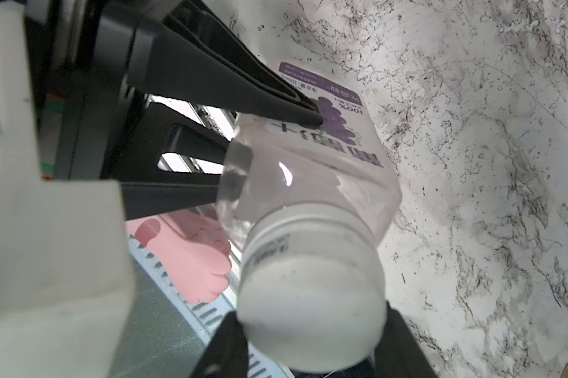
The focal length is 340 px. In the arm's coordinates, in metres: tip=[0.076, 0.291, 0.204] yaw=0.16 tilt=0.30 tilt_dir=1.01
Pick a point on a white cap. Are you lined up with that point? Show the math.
White cap: pixel (309, 297)
Where the gripper would land: (275, 145)
Error right in the picture ≈ -0.006 m (as if seen from straight overhead; perspective puts the point's pixel right of the landing spot)
Error up in the picture ≈ 0.020 m (as if seen from straight overhead; perspective puts the point's pixel below the landing spot)
Picture right, in the arm's axes = (cos(yaw), sin(yaw)) = (cos(0.16), sin(0.16)) = (0.987, 0.159)
Picture up, in the arm's axes = (-sin(yaw), cos(yaw)) = (-0.159, 0.987)
Move = error right · picture right + error up · picture up = -0.006 · (0.987, 0.159) + 0.020 · (-0.159, 0.987) = (-0.009, 0.019) m
Target = tip + move = (0.076, 0.291) + (-0.009, 0.019) = (0.067, 0.310) m
Length of the move = √((-0.009)² + 0.019²) = 0.021 m
Lined up (within 0.02 m)? 0.021 ≥ 0.02, so no
